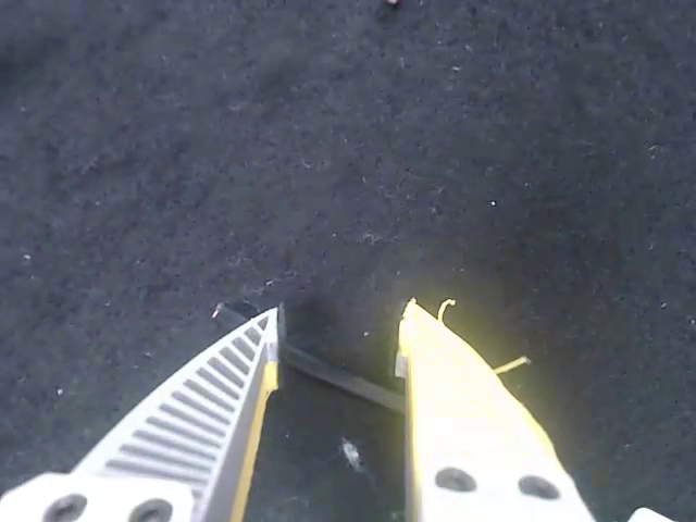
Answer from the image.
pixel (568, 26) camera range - 13.6 cm
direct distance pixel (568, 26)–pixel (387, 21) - 5.1 cm
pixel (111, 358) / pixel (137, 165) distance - 4.9 cm
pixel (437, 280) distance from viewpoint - 13.5 cm
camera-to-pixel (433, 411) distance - 8.8 cm
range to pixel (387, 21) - 12.9 cm
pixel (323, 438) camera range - 13.3 cm
